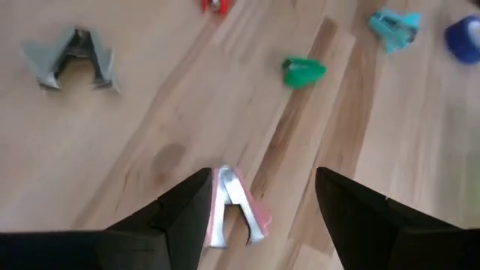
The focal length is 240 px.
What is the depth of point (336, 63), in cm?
25.5
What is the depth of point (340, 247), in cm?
8.5
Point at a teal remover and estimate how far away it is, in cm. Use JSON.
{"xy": [394, 27], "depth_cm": 27.7}
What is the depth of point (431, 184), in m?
0.254
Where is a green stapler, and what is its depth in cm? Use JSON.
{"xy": [303, 71], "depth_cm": 21.8}
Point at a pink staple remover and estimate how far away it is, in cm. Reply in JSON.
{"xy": [242, 196], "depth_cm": 18.0}
